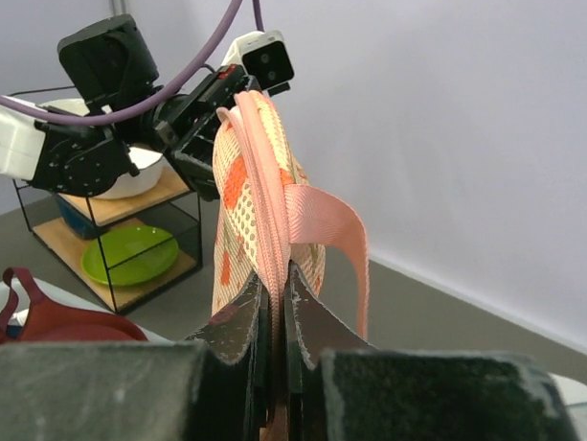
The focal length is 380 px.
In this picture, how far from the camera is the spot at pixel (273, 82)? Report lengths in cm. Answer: About 36.1 cm
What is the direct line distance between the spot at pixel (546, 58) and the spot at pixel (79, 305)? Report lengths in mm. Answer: About 644 mm
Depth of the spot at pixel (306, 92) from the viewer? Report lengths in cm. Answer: About 67.8 cm
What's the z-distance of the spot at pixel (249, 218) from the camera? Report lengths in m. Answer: About 0.132 m
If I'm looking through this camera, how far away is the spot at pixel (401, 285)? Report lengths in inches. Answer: About 25.9 in
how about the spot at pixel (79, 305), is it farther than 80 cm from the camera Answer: No
